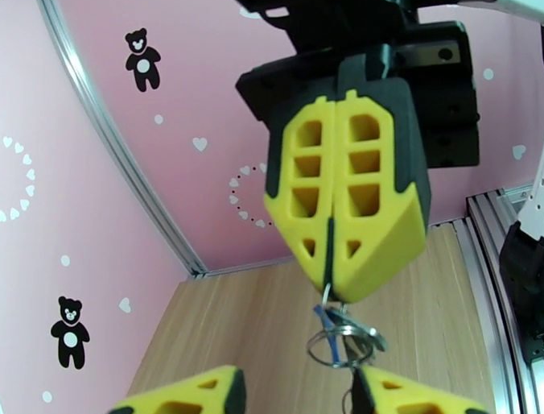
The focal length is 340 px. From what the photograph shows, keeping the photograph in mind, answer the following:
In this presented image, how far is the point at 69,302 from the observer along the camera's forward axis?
1.897ft

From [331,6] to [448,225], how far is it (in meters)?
0.609

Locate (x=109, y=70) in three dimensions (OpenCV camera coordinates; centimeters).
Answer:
(-40.1, -32.9, 69.3)

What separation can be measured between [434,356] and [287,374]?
0.781 ft

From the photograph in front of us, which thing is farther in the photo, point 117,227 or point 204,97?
point 117,227

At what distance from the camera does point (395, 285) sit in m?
0.555

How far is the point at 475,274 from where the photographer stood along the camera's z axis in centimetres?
49.1

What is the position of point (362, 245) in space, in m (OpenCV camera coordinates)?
(0.027, 0.011, 0.097)

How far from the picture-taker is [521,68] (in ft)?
1.524

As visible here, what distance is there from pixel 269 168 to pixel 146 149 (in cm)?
74.8

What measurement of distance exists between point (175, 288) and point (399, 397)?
2.880ft

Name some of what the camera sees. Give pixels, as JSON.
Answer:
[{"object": "blue tag", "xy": [327, 322]}]

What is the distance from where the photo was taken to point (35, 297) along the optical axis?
0.505m

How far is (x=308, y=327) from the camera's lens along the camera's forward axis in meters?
0.571

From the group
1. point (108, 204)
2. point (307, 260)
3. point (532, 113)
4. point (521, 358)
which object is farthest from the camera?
point (108, 204)

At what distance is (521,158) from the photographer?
56.3 centimetres

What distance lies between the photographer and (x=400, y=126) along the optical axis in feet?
0.323

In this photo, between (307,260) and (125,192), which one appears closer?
(307,260)
